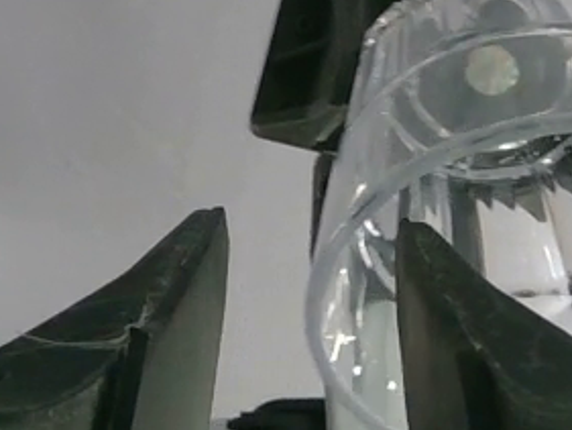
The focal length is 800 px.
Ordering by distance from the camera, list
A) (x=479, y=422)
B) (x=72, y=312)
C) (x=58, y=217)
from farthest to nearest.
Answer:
(x=58, y=217)
(x=72, y=312)
(x=479, y=422)

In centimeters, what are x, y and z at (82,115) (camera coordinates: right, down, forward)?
(-20.3, -10.1, 79.9)

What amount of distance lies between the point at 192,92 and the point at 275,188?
0.13m

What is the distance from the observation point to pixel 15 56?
76.8 centimetres

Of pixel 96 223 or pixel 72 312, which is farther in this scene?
pixel 96 223

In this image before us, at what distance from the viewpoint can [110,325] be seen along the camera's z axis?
91mm

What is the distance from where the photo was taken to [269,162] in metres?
0.82

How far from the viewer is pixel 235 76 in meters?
0.78

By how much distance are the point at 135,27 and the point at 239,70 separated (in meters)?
0.11

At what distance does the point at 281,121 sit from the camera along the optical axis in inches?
9.26

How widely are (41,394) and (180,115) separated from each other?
74.6 cm

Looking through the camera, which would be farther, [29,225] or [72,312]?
[29,225]

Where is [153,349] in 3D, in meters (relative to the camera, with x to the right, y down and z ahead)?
(-0.014, 0.014, 0.084)

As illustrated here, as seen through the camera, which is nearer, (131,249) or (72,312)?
(72,312)

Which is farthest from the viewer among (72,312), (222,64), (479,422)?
(222,64)

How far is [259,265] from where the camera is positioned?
884mm

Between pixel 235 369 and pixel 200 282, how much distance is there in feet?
2.81

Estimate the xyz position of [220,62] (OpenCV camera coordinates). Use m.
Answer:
(-0.063, -0.150, 0.769)

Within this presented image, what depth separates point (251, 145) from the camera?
31.99 inches

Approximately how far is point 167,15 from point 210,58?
0.06 m

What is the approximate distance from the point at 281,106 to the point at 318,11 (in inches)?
1.36

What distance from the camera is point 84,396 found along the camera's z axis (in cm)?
6.6

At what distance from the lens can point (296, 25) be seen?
25.6cm
